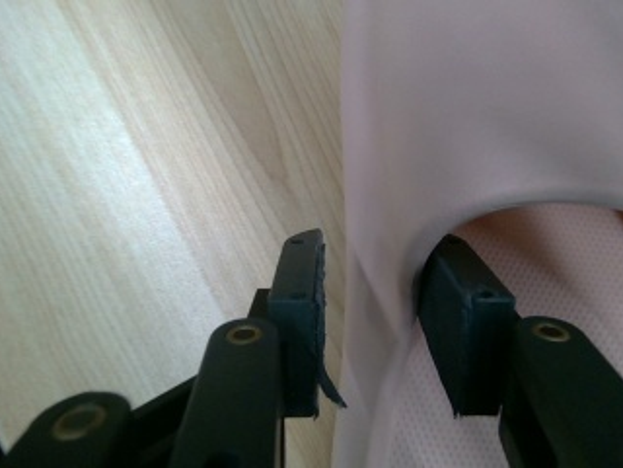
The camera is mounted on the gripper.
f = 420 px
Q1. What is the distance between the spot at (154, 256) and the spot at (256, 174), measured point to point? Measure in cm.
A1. 4.4 centimetres

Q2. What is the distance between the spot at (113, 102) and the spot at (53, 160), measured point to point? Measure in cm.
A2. 2.8 centimetres

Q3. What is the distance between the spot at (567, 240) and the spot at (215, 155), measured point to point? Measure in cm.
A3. 12.2 centimetres

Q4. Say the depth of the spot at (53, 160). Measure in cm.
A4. 14.8 centimetres

